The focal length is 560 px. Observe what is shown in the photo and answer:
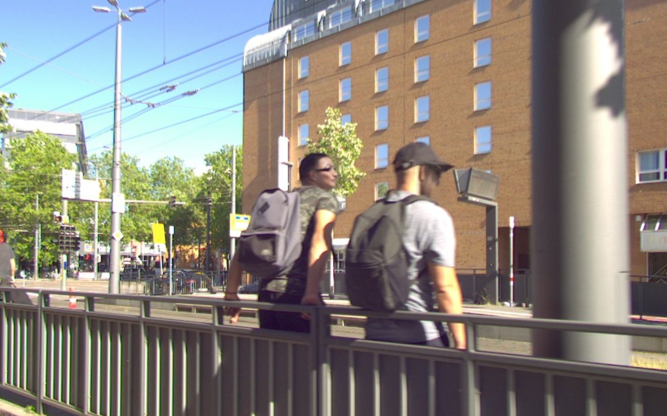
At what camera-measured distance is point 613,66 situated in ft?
6.84

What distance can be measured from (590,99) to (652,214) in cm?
3329

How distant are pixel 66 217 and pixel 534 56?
278 ft

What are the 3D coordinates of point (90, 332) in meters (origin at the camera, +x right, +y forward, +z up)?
(-5.37, 11.87, -2.67)

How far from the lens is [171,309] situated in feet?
60.3

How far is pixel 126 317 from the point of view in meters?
16.5

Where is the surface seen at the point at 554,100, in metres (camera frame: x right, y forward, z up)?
(0.83, 2.21, 0.39)

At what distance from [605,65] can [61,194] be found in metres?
82.2

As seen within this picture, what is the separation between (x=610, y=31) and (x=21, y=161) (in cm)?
8362

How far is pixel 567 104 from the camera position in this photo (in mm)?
2142

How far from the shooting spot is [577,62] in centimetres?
218

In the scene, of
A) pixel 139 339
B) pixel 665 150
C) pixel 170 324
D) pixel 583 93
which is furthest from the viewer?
pixel 665 150

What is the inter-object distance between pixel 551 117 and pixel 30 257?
8671 centimetres

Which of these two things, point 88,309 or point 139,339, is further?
point 88,309

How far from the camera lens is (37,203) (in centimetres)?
7612

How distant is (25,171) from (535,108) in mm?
82618

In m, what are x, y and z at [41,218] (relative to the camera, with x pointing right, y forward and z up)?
(-40.16, 74.78, -1.47)

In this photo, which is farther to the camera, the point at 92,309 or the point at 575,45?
the point at 92,309

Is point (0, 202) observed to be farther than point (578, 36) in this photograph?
Yes

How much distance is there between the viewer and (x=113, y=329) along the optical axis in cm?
1321

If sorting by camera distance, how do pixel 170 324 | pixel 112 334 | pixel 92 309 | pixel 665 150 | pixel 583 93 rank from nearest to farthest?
pixel 583 93 → pixel 112 334 → pixel 170 324 → pixel 92 309 → pixel 665 150

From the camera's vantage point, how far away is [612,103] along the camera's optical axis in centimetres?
207

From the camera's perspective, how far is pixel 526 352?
9.76 m
